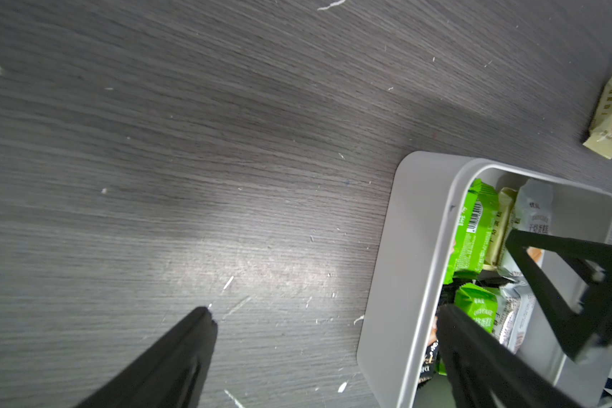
Relative to the end effector, the box seen at (410,246) falls on the right.
The distance between the lens and the box seen at (410,246) is 161mm.
